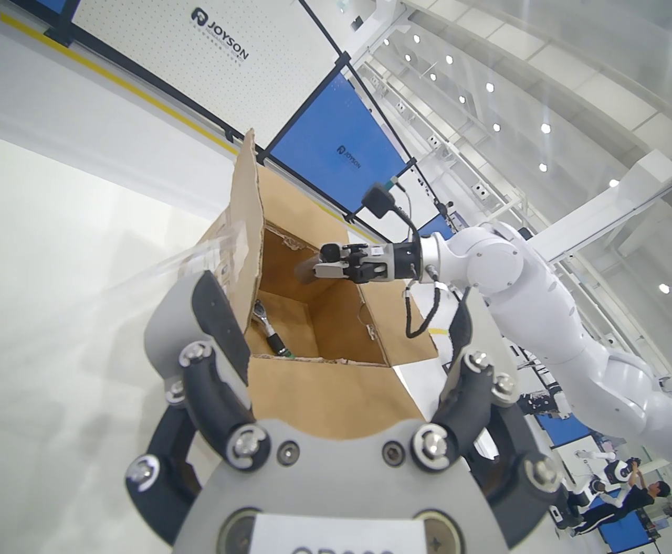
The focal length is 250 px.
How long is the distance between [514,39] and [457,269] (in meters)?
6.429

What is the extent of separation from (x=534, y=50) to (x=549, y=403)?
5.789 metres

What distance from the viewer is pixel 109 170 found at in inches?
43.45

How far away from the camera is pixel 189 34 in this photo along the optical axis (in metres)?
1.485

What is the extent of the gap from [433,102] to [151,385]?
23.940 ft

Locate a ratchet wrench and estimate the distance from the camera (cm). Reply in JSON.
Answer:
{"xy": [271, 332], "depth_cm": 47.3}

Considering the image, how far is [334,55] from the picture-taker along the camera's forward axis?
6.151ft

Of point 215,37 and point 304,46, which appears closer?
point 215,37

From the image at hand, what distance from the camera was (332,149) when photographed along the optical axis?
2.536 metres

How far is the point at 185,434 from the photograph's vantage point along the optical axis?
0.076 metres

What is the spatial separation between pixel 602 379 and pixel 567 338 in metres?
0.098

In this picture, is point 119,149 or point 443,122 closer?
point 119,149

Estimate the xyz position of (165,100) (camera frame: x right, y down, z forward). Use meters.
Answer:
(-1.321, -1.301, 1.755)

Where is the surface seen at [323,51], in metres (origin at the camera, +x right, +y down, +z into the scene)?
(-0.158, -1.715, 1.829)

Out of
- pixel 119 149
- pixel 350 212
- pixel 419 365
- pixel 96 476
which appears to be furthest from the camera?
pixel 350 212

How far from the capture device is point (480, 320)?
0.100 m

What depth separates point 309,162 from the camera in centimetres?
258.3

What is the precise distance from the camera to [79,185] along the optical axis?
36.4 centimetres
